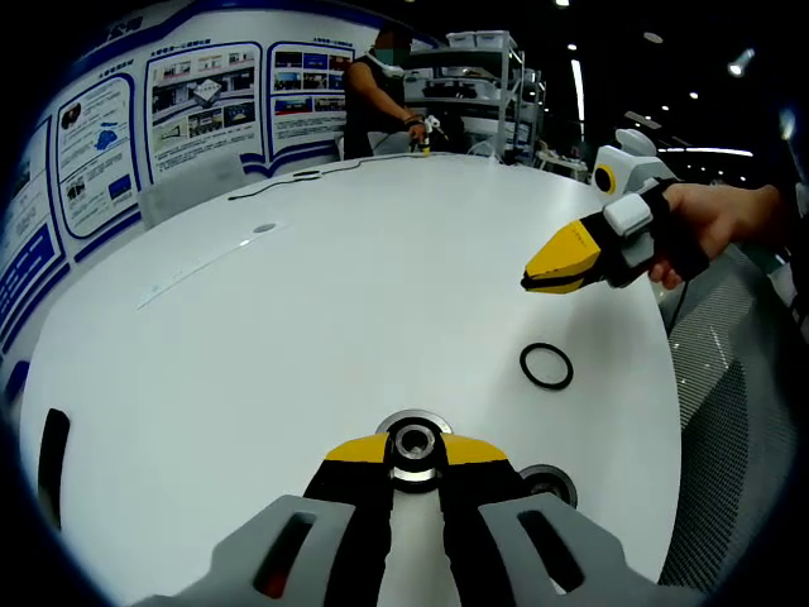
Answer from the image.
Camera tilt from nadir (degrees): 52
